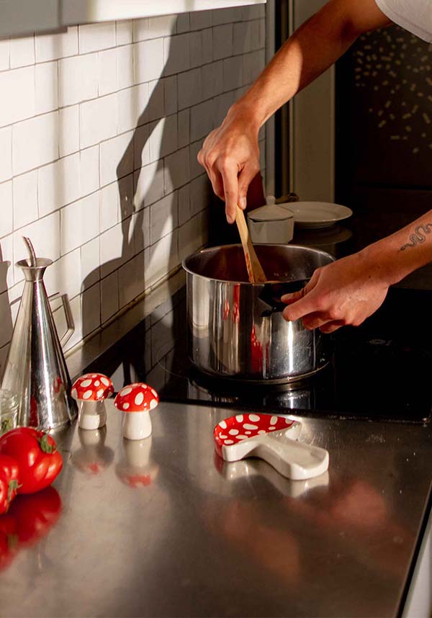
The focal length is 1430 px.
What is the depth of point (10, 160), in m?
1.857
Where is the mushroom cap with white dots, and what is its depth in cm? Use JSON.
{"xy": [136, 398], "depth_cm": 173.2}
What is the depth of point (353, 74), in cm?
315.4
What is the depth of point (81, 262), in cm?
209.0
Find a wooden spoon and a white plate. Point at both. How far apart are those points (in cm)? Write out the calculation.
Wooden spoon: at (249, 251), depth ≈ 200.0 cm
White plate: at (317, 213), depth ≈ 272.8 cm
Offset across the image ≈ 17.8 cm
Depth offset = 272.8 - 200.0 = 72.8 cm
Total distance = sqrt(offset across the image^2 + depth offset^2) = sqrt(17.8^2 + 72.8^2) = 74.9 cm
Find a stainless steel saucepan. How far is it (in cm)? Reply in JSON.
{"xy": [252, 314], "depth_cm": 188.1}
